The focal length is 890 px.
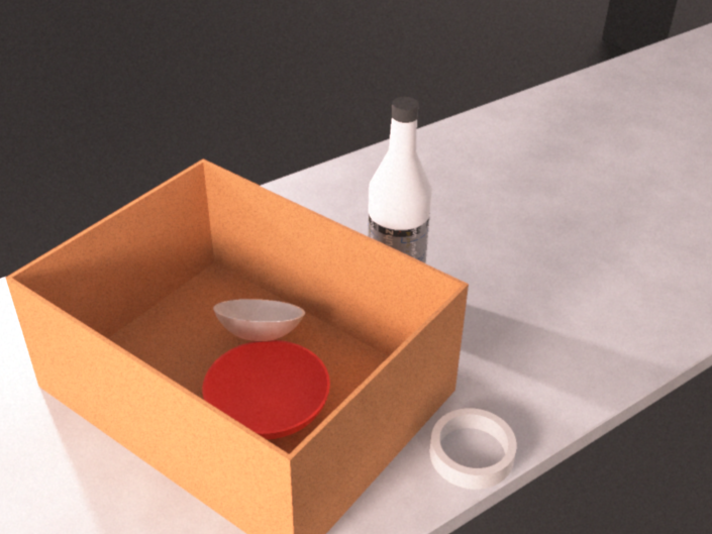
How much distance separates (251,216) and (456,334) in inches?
12.44

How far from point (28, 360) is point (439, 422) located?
0.511m

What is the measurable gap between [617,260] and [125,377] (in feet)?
2.366

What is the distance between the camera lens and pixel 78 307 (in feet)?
3.490

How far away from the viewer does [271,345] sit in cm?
107.3

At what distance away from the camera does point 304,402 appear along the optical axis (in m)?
1.043

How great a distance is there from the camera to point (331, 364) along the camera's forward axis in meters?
1.099

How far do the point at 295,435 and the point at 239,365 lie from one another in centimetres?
11.5

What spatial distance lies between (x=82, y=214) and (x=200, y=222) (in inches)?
67.33

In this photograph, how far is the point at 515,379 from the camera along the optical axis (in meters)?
1.089

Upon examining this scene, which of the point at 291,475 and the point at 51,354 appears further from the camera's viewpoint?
the point at 51,354

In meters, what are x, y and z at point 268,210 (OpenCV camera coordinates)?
(-0.110, -0.071, 1.111)

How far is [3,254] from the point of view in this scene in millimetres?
2611

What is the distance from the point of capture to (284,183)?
1408mm

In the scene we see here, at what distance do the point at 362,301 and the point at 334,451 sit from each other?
0.274 meters

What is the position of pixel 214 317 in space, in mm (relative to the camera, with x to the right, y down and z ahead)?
(-184, 66, 1162)

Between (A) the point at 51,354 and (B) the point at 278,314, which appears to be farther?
(B) the point at 278,314

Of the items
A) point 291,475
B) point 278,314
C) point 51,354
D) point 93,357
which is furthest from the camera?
point 278,314

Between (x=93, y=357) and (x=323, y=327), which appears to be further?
(x=323, y=327)

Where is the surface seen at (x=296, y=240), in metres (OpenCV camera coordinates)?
(-0.074, -0.033, 1.107)

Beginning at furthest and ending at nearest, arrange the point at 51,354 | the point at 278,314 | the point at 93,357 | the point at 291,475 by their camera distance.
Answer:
1. the point at 278,314
2. the point at 51,354
3. the point at 93,357
4. the point at 291,475

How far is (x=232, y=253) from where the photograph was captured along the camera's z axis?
3.967ft

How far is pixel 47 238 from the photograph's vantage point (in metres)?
2.673
